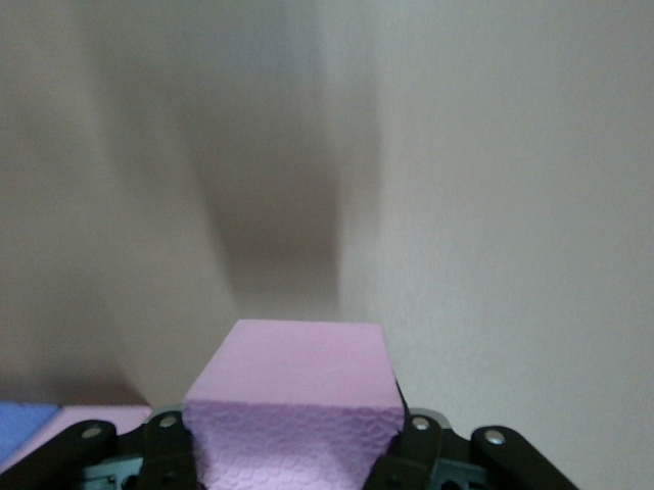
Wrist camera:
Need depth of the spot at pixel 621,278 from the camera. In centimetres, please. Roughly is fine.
Looks like 23 cm.

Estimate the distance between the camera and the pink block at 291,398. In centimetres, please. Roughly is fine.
The depth is 11 cm.

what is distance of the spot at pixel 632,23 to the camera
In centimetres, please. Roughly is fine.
It's 19 cm away.

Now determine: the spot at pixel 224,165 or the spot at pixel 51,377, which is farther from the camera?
The spot at pixel 51,377 is further away.

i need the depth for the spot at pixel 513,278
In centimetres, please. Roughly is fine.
It's roughly 23 cm from the lens.

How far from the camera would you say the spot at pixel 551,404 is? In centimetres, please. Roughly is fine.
The depth is 25 cm.

